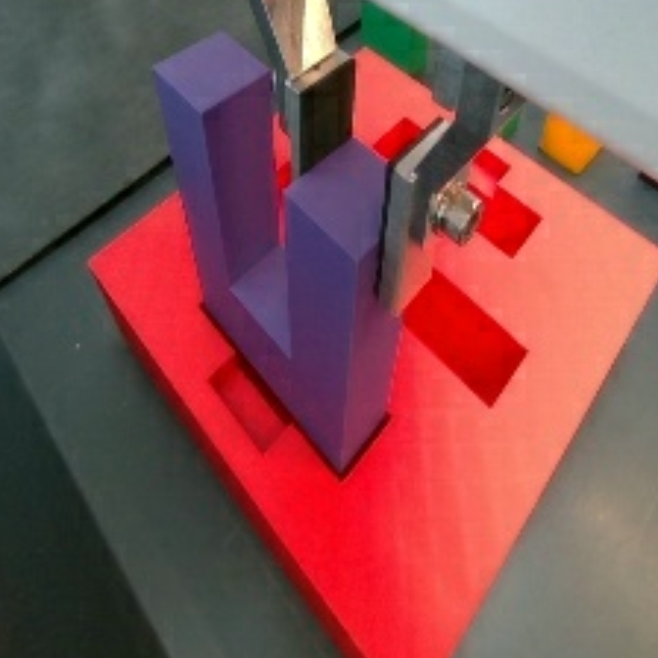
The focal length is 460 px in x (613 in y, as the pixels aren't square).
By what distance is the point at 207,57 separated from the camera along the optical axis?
0.175 m

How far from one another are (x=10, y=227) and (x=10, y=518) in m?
0.189

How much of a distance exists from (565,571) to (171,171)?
337mm

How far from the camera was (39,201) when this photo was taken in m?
0.323

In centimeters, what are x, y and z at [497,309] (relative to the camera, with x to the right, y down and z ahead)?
(8.7, -0.7, 23.6)

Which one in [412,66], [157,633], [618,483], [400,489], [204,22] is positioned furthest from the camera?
[412,66]

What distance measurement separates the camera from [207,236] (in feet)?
0.673

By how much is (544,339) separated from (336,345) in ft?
0.415

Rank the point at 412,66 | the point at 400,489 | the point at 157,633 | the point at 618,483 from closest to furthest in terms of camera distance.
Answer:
the point at 400,489 → the point at 157,633 → the point at 618,483 → the point at 412,66

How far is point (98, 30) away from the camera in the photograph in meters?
0.338

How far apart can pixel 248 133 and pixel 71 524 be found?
16.6 centimetres

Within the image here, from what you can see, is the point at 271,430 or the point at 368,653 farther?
the point at 271,430

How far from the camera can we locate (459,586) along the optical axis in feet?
0.580

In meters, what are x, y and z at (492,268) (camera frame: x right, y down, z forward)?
(0.088, -0.024, 0.249)

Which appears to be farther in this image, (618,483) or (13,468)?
(618,483)

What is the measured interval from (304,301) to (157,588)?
0.146m

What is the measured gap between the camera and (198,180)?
0.606 ft

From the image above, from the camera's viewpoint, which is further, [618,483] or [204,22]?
[204,22]

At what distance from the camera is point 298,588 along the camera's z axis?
0.715 feet

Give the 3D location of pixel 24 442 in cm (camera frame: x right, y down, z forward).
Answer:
(-15.9, 4.4, 23.7)

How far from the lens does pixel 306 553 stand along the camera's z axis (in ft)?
0.600

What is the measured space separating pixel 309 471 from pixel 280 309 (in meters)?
0.055

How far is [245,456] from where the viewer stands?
20.2 centimetres
